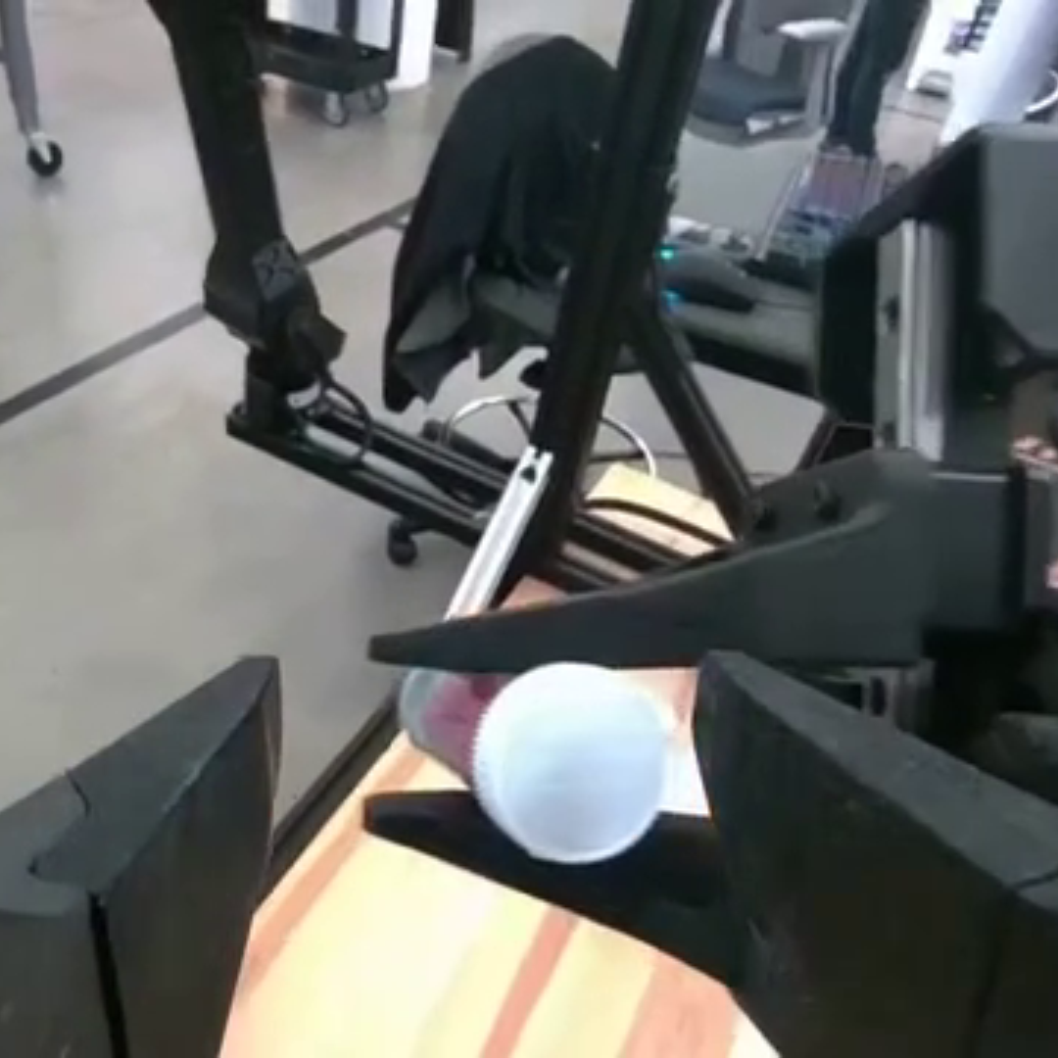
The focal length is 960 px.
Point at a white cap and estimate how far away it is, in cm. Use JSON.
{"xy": [571, 736], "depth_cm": 13.0}
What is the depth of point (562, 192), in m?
1.566
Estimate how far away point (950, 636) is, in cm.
13.4
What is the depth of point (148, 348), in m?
2.448
